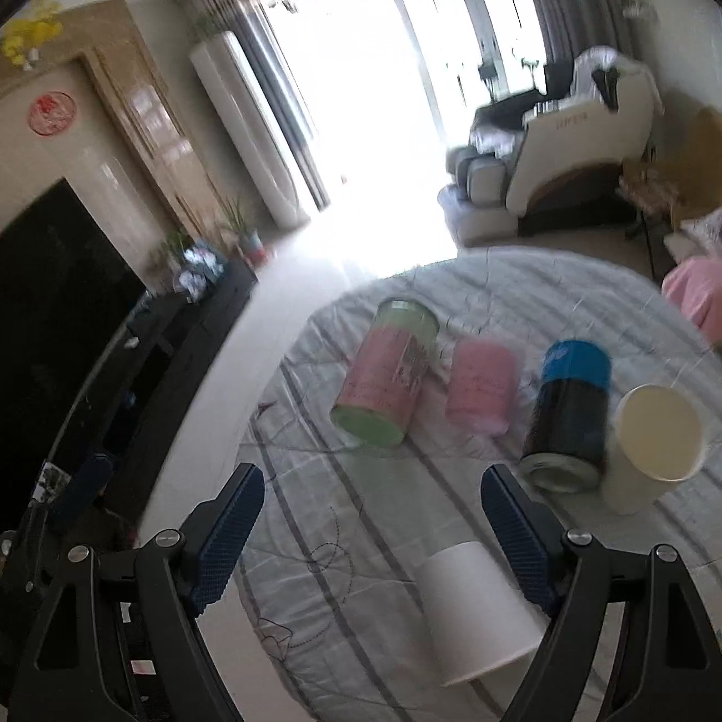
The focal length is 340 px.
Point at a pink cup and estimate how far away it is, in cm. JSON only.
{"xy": [480, 386], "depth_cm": 25.1}
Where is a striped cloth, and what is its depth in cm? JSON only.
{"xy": [377, 534], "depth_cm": 25.4}
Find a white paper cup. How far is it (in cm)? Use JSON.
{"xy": [475, 603], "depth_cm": 15.5}
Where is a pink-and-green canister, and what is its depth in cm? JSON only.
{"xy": [386, 384], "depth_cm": 27.1}
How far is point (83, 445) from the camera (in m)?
1.017
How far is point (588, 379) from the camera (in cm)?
21.6
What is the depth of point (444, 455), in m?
0.279
